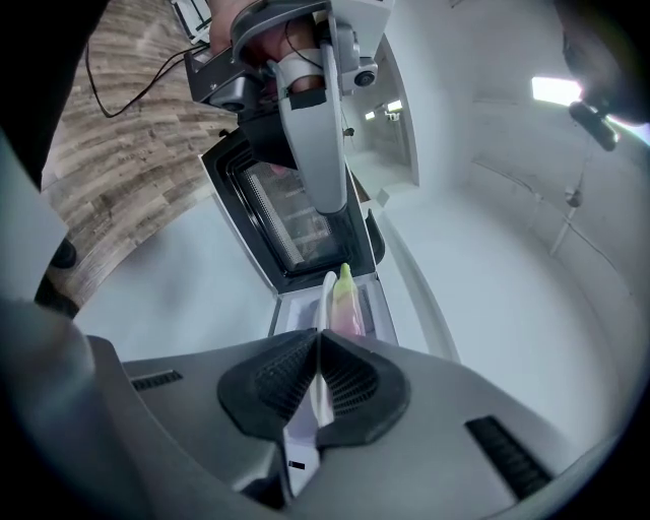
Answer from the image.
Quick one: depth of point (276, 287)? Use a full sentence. Seen from the camera, point (276, 287) lies at a depth of 36.0 centimetres.
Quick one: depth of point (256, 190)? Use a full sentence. Seen from the camera, point (256, 190) lies at a depth of 25.5 centimetres.
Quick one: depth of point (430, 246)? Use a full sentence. Seen from the camera, point (430, 246) lies at a depth of 146.4 centimetres.
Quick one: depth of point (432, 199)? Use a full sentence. Seen from the camera, point (432, 199) lies at a depth of 201.4 centimetres.
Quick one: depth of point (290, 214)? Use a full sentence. Seen from the camera, point (290, 214) lies at a depth of 27.8 centimetres.
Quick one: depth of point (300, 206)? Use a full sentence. Seen from the camera, point (300, 206) lies at a depth of 26.7 centimetres.
